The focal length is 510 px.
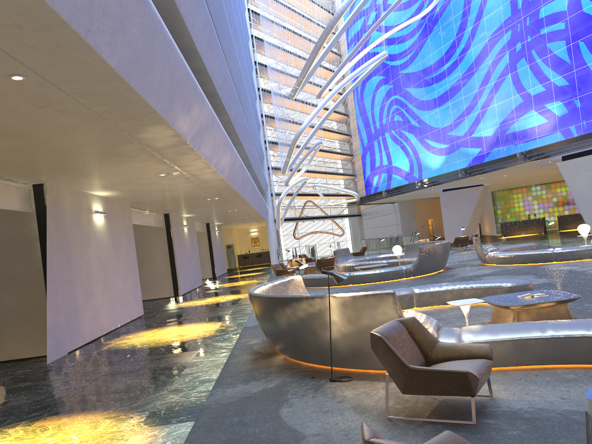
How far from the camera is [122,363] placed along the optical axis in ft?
27.9

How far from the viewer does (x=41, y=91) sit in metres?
5.08

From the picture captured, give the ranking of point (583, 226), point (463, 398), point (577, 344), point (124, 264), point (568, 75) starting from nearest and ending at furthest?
1. point (463, 398)
2. point (577, 344)
3. point (124, 264)
4. point (583, 226)
5. point (568, 75)

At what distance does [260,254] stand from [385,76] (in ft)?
58.9

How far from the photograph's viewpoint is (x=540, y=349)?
5.34 m

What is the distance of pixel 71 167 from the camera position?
9120mm

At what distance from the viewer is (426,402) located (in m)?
4.82

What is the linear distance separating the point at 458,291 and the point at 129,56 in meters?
7.39

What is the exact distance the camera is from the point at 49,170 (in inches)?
357

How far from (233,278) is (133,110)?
2262 centimetres

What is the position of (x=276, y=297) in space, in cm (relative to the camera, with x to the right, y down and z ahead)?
(-25, 75, 662)

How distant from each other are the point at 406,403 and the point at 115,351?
6.74 meters

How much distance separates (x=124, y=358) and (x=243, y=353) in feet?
7.73

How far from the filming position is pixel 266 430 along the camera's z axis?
15.1ft

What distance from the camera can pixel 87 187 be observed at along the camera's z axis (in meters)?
11.6

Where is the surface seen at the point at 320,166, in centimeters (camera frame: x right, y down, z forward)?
(280, -836, 5846)

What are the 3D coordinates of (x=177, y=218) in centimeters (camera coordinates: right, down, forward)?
(-515, -93, 2233)

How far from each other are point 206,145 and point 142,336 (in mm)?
4513

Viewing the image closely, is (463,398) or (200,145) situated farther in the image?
(200,145)

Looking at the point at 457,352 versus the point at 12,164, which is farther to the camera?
the point at 12,164

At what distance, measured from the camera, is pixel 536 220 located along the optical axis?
121 feet

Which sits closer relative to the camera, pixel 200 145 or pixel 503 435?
pixel 503 435

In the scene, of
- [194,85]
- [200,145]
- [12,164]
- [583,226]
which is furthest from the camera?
[583,226]
